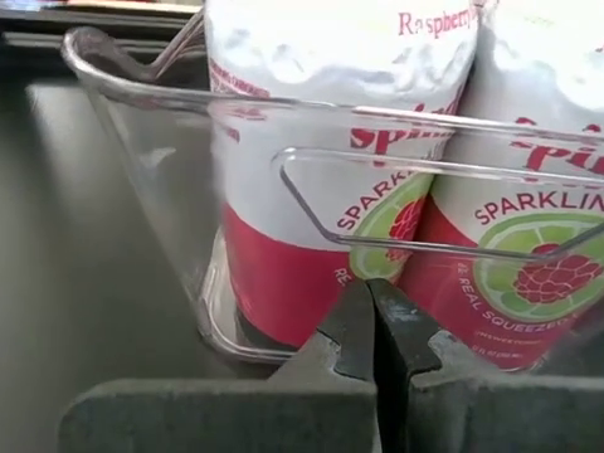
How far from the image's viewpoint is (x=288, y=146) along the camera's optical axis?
0.10m

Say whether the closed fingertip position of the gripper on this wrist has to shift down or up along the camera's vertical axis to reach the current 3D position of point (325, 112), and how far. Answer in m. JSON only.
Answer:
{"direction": "up", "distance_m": 0.046}

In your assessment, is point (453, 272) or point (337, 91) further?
point (453, 272)

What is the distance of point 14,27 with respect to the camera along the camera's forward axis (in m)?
0.38

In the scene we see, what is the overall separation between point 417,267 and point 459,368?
0.08 metres

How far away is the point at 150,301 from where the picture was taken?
0.650ft

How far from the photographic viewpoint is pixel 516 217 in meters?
0.11

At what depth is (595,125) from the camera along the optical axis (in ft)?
0.31

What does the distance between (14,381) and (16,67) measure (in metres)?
0.32

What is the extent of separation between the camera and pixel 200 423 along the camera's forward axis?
0.04 meters

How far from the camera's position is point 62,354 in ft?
0.58

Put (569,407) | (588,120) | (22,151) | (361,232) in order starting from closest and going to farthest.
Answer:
(569,407) < (588,120) < (361,232) < (22,151)

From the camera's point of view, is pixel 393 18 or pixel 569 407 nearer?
pixel 569 407

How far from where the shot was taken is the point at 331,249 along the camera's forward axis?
0.414 feet

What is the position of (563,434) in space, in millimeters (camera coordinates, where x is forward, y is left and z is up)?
(34, -23, -18)

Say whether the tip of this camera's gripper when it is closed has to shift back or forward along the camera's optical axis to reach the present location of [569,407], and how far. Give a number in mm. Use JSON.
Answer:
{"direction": "back", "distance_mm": 75}

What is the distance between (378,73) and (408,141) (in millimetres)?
18

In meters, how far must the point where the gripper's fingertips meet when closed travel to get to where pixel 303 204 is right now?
0.03

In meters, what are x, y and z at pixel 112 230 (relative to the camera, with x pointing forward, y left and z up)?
(0.231, 0.105, -0.002)

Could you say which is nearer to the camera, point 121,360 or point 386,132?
point 386,132

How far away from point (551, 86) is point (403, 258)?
0.212 ft

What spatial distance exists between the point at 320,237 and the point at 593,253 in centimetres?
8.3

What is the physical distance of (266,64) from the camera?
9.9cm

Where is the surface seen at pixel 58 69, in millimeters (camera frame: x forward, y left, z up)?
(375, 218, 141)

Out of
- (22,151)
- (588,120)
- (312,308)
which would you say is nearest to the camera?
(588,120)

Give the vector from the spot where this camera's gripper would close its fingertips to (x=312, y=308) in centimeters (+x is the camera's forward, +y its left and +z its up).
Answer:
(4.0, 1.2, -1.1)

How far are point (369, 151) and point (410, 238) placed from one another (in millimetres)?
44
